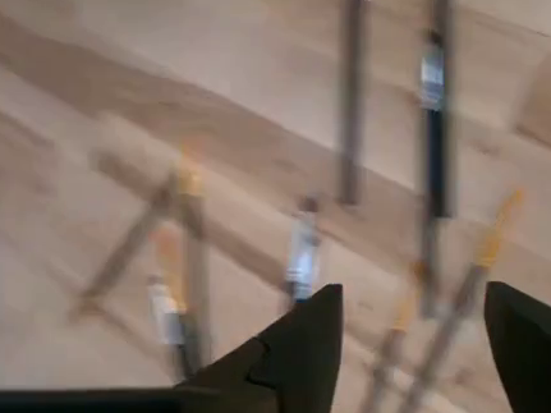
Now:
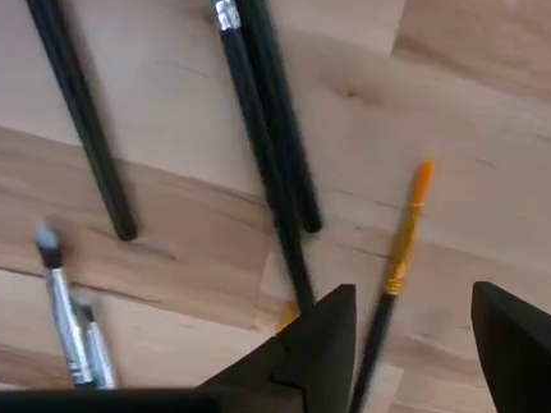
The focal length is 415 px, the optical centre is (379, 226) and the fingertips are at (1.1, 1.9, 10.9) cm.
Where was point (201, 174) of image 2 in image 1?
[398, 179]
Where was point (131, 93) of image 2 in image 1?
[373, 133]
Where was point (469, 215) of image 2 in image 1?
[538, 228]
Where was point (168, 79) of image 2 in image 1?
[391, 129]
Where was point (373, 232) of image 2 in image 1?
[477, 227]
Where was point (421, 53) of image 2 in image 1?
[527, 134]
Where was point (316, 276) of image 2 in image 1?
[439, 248]
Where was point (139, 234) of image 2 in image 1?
[356, 204]
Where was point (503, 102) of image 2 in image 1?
out of view
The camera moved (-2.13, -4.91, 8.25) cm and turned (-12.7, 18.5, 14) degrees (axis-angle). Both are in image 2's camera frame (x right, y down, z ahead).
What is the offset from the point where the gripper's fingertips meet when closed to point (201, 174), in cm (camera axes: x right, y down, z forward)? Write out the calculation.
In image 1: (398, 179)
Lens distortion: small
Corrected for the turn = (398, 179) rotated by (12.7, -18.5, -14) degrees = (233, 91)
Shift in y = 91 - 174 = -83 px
Pixels from centre = 91 - 226 = -135 px
Depth = (focal length × move down - pixels from centre × move ahead) / shift = (415 × (-4.91) - (-135) × 8.25) / (-83) = (-2037.65 - (-1113.75)) / (-83) = -923.9 / (-83) = 11.1 cm
Right of the camera = (x - centre x) × depth / focal length = (201 - 379) × 11.1 / 415 = -4.8 cm
Down from the camera = (y - centre y) × depth / focal length = (174 - 226) × 11.1 / 415 = -1.4 cm
Offset = (right, down, depth) - fingertips = (-4.8, -1.4, 11.1) - (1.1, 1.9, 10.9) = (-5.9, -3.3, 0.2) cm
Would closing now pinch that exact spot? no
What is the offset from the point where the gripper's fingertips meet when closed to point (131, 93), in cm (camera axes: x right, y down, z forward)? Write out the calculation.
In image 1: (373, 133)
Lens distortion: too large to triangulate
Depth by eye ≈ 10.6 cm
Right of the camera = (x - centre x) × depth / focal length = (131 - 379) × 10.6 / 415 = -6.3 cm
Down from the camera = (y - centre y) × depth / focal length = (93 - 226) × 10.6 / 415 = -3.4 cm
Offset = (right, down, depth) - fingertips = (-6.3, -3.4, 10.6) - (1.1, 1.9, 10.9) = (-7.4, -5.3, -0.3) cm
Would closing now pinch that exact spot? no
